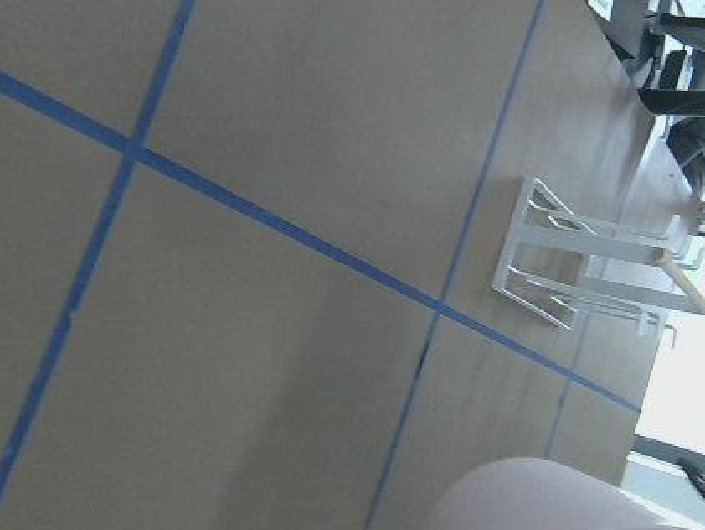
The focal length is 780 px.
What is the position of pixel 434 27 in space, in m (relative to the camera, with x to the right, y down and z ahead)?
(0.072, -0.208, 0.683)

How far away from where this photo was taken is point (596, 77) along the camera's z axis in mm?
968

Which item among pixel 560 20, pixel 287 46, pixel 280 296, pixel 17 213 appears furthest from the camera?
pixel 560 20

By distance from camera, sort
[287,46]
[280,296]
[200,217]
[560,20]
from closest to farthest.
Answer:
[200,217] → [287,46] → [280,296] → [560,20]

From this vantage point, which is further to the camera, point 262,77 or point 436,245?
point 436,245

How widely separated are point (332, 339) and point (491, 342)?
291 millimetres

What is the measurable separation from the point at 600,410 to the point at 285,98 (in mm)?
863

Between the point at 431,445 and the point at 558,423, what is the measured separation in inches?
13.59

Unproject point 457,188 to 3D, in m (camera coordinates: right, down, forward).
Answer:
(0.103, -0.075, 0.760)

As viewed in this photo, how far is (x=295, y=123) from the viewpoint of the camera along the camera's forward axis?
570mm

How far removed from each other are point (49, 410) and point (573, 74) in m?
0.706

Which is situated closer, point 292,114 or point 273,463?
point 292,114

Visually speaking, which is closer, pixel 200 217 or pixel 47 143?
pixel 47 143

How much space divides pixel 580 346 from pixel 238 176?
0.715m

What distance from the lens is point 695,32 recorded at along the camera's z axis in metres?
1.023

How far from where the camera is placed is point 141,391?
1.640 ft

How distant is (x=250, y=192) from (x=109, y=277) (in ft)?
0.398

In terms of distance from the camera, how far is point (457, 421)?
2.779 ft

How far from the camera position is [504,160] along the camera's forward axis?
82.2cm

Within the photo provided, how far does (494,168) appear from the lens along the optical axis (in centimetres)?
80.9

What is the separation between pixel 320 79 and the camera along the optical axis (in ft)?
1.911

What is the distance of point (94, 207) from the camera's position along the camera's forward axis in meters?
0.452

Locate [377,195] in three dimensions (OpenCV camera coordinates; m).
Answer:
(0.021, -0.059, 0.660)
